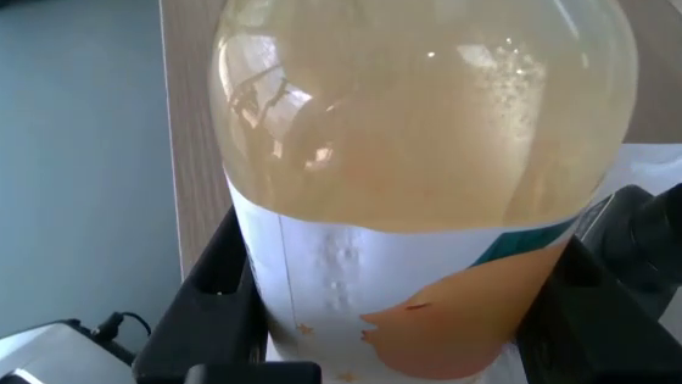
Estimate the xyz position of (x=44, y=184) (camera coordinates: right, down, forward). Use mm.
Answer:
(-660, -16, 883)

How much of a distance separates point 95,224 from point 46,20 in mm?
666

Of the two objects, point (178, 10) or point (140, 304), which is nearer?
point (178, 10)

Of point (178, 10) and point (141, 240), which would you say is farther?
point (141, 240)

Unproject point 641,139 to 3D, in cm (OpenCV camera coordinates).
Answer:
(21.5, -3.8, 28.0)

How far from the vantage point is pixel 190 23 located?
0.299 metres

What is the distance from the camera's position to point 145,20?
1.102 meters

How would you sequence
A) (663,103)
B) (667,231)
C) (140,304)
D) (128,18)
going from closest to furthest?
(667,231) < (663,103) < (140,304) < (128,18)

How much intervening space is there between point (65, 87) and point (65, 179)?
271mm

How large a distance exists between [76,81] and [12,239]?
1.379 feet

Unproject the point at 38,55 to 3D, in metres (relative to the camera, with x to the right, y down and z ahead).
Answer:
(-0.794, -0.359, 1.039)

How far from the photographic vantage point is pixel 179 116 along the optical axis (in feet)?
0.861

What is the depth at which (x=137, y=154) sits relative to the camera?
3.026 feet

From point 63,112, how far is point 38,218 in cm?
27.7

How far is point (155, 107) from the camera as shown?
979mm

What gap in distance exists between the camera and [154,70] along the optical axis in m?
1.032

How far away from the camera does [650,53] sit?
0.298 m

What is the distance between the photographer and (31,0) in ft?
3.688

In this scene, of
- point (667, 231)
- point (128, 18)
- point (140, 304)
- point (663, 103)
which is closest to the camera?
point (667, 231)

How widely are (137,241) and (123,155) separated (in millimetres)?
220

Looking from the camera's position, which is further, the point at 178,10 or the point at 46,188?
the point at 46,188

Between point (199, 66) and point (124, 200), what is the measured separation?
0.709m

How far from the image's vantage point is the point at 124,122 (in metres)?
0.958
